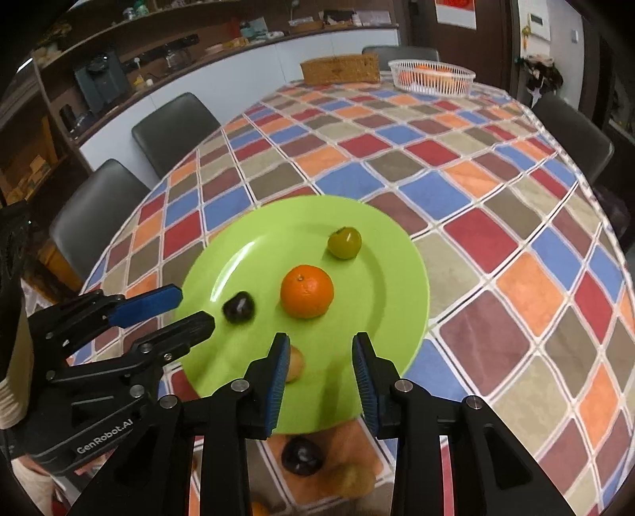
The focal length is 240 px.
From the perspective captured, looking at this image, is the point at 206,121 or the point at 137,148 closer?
the point at 137,148

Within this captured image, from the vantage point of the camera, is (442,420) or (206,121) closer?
(442,420)

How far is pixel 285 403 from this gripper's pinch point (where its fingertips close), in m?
0.060

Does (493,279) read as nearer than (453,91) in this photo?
Yes

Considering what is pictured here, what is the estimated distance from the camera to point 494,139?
0.317 metres

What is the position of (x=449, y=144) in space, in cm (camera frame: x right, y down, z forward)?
(20.4, -20.6, 31.4)

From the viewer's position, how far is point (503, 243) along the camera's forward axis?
7.83 inches

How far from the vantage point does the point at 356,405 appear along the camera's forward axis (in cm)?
13.5

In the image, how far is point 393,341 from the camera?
157 millimetres

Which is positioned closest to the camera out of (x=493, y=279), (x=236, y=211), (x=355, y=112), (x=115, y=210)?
(x=493, y=279)

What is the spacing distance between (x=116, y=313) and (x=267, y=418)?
12.6cm

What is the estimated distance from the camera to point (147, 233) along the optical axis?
0.330m

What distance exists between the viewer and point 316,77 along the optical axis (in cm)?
62.5

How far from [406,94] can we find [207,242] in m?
0.602

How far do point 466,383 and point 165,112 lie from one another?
3.989 feet

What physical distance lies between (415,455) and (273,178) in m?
0.348

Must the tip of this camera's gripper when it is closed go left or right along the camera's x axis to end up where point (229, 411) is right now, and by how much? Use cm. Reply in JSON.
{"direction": "left", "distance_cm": 2.9}

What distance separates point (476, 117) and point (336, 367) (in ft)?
1.865

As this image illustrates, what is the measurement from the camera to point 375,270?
0.199m

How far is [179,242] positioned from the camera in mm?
292

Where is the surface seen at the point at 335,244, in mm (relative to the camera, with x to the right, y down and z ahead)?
(12, -24, 204)

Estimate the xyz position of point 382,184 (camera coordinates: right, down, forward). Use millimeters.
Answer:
(74, -107, 275)

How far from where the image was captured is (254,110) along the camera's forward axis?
59.4 cm

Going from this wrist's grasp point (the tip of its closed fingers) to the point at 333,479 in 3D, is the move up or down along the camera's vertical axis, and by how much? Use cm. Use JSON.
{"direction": "down", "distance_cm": 8.9}

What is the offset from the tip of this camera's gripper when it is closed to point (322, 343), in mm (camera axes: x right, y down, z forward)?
(0, 16, 48)

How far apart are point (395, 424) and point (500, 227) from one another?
244 mm

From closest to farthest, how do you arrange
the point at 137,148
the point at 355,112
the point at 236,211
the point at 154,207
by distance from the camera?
the point at 236,211, the point at 154,207, the point at 355,112, the point at 137,148
